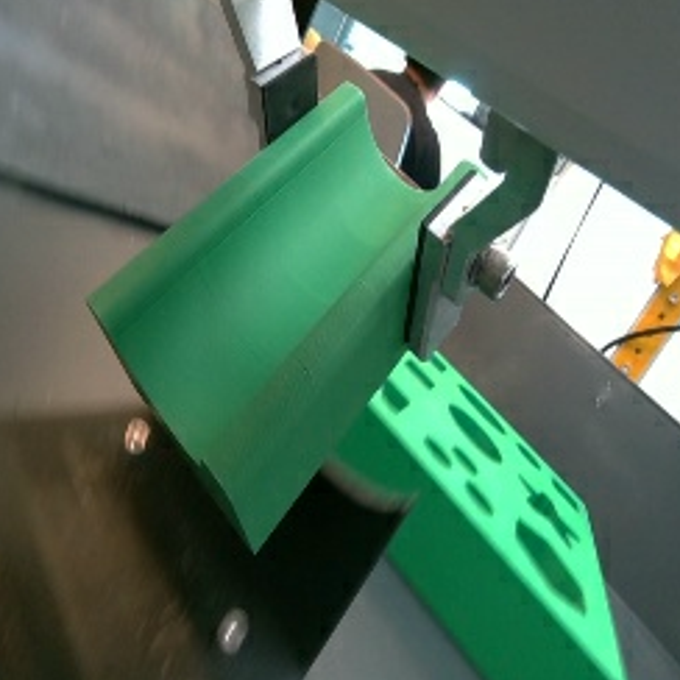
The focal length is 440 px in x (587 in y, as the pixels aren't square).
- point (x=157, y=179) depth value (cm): 37.0
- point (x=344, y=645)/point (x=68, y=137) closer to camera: point (x=344, y=645)
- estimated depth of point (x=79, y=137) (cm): 31.5
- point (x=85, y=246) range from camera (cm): 28.5
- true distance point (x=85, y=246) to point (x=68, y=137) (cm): 7.2
